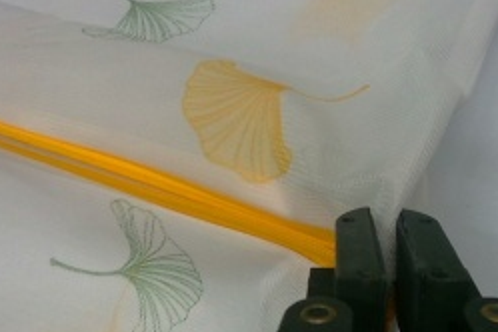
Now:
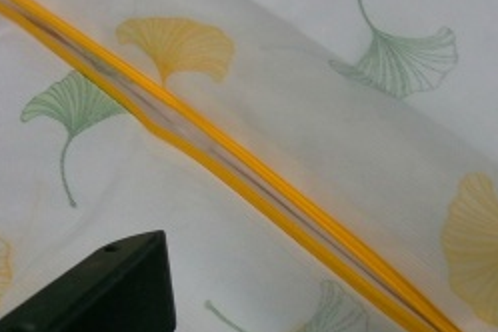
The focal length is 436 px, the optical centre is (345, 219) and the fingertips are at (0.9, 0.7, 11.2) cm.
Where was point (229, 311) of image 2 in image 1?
[72, 259]
